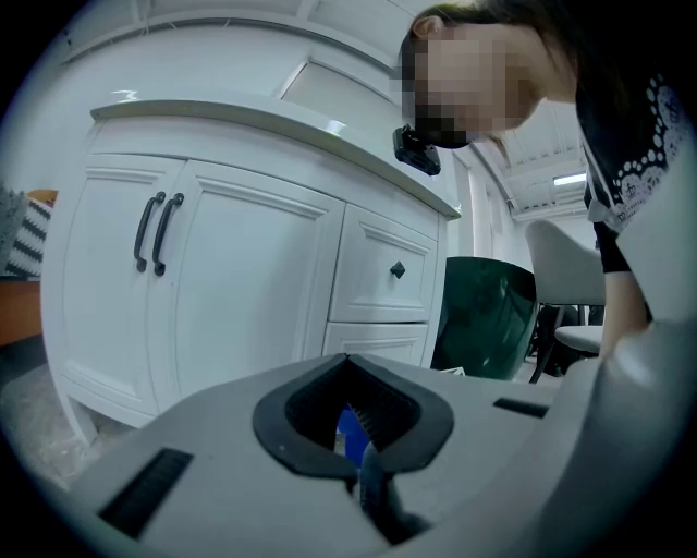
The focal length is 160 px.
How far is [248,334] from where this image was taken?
0.23 m

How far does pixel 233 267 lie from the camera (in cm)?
21.9

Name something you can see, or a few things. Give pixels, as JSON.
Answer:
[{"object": "pale worktop", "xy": [272, 119]}]

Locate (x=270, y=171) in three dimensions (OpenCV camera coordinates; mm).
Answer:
(-127, -176, 236)

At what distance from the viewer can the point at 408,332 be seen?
1.230 feet

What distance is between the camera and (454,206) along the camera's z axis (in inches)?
16.04

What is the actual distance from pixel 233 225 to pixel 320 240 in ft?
0.47

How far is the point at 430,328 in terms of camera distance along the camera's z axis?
417mm

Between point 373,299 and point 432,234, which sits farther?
point 432,234

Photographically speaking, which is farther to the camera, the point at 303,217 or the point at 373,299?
the point at 373,299

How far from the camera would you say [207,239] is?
0.20 m

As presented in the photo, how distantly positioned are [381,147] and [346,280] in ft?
0.94

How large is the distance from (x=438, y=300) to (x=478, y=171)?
2.80m

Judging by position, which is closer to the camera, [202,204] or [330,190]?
[202,204]

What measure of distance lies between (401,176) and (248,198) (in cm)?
31.2

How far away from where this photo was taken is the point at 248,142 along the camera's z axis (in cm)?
21.4

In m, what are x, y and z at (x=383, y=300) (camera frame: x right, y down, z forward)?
(0.079, 0.052, 0.342)

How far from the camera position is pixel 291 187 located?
0.827 feet
